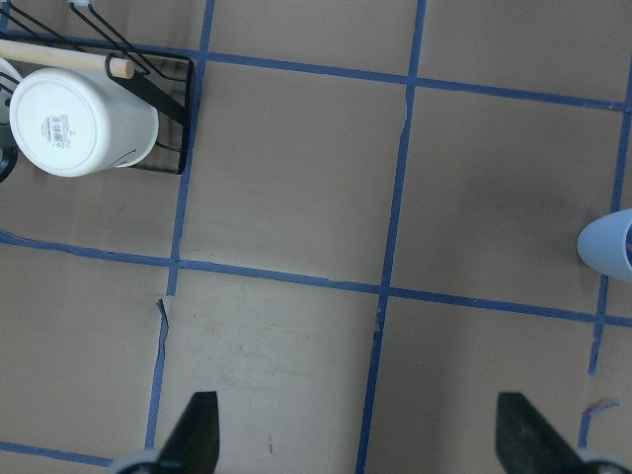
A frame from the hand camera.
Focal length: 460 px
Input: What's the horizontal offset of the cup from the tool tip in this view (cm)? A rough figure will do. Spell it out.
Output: twenty-six centimetres to the right
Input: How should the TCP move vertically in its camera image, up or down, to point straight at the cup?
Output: up
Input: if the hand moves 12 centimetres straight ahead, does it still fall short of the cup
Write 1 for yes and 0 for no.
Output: 1
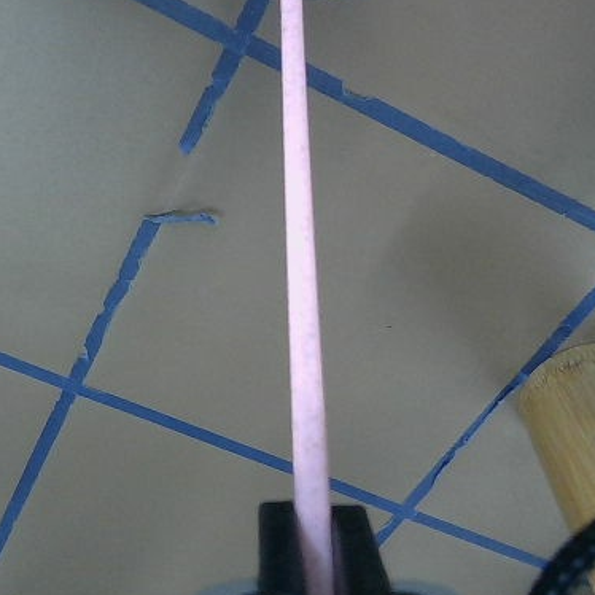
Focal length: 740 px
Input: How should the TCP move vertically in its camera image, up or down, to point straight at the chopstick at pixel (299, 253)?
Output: up
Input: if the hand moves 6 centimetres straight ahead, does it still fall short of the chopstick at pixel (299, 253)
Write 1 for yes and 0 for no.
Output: 0
